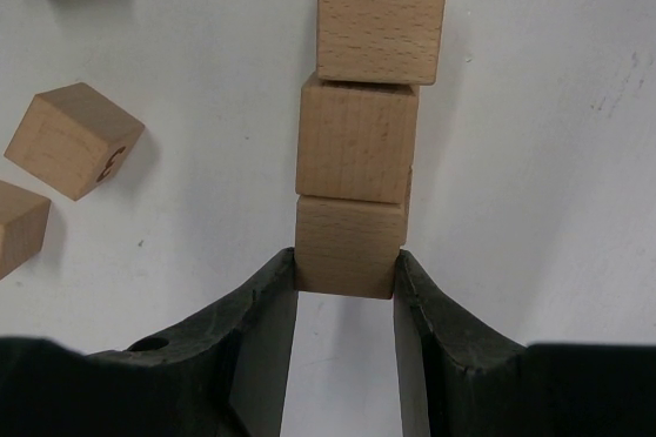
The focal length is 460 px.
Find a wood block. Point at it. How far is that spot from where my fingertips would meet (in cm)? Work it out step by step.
Where the fingertips would meet: pixel (345, 259), depth: about 14.9 cm
Wood block: pixel (74, 139), depth: about 16.6 cm
Forward = object depth - fingertip depth = 16.6 - 14.9 = 1.7 cm
Right of the fingertips: about -9.9 cm
Down from the fingertips: about -4.1 cm
Distance = sqrt(forward^2 + right^2 + down^2) = sqrt(1.7^2 + (-9.9)^2 + (-4.1)^2) = 10.8 cm
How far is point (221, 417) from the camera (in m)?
0.07
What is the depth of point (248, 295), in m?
0.10
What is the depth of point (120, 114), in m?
0.19
